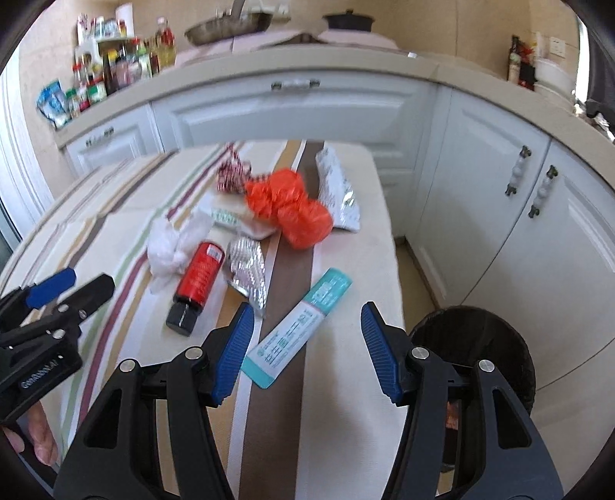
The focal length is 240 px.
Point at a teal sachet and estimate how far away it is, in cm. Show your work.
Position in the image: (299, 327)
Edge pixels: (286, 316), (310, 337)
Span in pixels = √((310 − 286)² + (337 − 316)²) = 32 px
Actual span ≈ 2.0 cm
Depth = focal length × actual span / span in pixels = 240 × 2.0 / 32 = 15.0 cm
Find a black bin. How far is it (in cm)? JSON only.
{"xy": [476, 354], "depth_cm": 32.6}
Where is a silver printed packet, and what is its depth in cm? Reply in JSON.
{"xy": [337, 192], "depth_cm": 21.4}
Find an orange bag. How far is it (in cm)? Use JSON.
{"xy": [288, 207], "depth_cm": 16.6}
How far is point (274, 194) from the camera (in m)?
0.178
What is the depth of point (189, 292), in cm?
14.1
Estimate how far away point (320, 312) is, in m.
0.144
